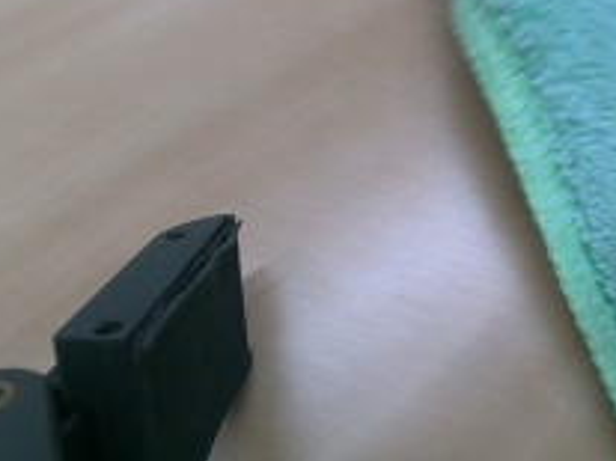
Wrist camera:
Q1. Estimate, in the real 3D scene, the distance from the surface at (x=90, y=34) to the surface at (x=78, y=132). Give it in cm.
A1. 2.2 centimetres

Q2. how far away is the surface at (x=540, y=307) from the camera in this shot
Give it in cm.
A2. 10.2 centimetres

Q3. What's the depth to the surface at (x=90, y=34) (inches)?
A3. 5.4 inches

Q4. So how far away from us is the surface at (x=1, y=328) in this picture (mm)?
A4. 114 millimetres

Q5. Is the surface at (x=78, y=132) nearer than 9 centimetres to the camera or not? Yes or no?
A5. No

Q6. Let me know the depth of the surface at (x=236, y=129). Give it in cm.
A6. 12.3 centimetres

